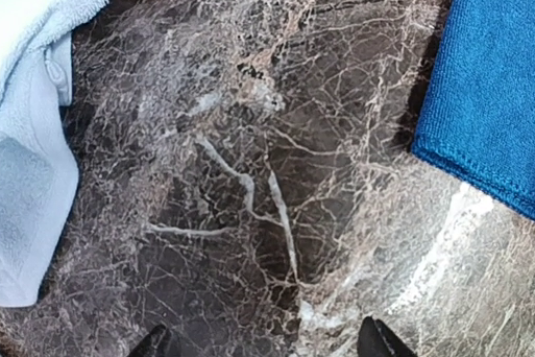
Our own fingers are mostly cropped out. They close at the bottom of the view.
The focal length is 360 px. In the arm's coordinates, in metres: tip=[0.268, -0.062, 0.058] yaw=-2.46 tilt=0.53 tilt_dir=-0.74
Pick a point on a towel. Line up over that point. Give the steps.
Towel: pixel (9, 14)
Where the gripper would land: (278, 295)
Offset right in the image ≈ -0.106 m
Offset up in the image ≈ 0.114 m
Image right, in the arm's axes = (cos(yaw), sin(yaw)) = (cos(-2.46), sin(-2.46)) = (-0.777, -0.630)
Image up, in the arm's axes = (-sin(yaw), cos(yaw)) = (0.630, -0.777)
Move = offset right · image right + offset up · image up = -0.106 · (-0.777, -0.630) + 0.114 · (0.630, -0.777) = (0.154, -0.022) m
New position = tip + move = (0.268, -0.062) + (0.154, -0.022) = (0.422, -0.084) m
Length of the move = √(0.154² + (-0.022)²) = 0.156 m
Already lined up (within 0.02 m)? 0.156 ≥ 0.02, so no
